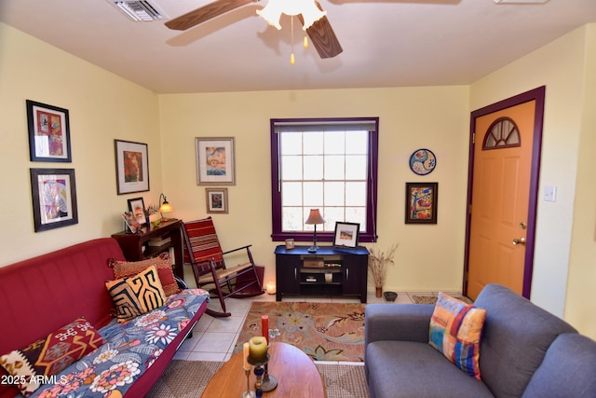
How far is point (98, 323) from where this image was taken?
2.02 m

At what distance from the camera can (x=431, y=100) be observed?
126 inches

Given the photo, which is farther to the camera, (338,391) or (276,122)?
(276,122)

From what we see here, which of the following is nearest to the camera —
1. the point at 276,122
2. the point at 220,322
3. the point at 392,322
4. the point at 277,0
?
the point at 277,0

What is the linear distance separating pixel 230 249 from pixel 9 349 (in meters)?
2.19

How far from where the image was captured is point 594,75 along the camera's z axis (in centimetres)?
185

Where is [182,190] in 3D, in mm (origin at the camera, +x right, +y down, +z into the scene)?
(-1488, -108, 3527)

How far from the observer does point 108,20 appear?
68.9 inches

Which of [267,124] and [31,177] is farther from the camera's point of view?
[267,124]

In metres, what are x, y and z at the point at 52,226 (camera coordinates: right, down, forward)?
(-1.86, 0.21, 2.06)

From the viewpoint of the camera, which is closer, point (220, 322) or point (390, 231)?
point (220, 322)

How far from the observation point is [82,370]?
1538 mm

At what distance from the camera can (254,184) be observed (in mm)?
3461

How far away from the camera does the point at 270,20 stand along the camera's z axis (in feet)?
3.87

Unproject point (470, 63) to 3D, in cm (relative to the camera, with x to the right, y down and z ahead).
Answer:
(160, -125, 252)

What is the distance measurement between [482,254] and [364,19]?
2670mm

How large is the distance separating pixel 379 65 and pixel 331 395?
2724 mm

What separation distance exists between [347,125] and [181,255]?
8.44 ft

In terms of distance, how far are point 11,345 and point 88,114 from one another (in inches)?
71.3

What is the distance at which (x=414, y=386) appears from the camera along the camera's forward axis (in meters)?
1.38

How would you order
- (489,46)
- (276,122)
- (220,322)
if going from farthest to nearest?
1. (276,122)
2. (220,322)
3. (489,46)

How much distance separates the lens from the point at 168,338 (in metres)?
1.86

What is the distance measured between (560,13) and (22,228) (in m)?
3.79
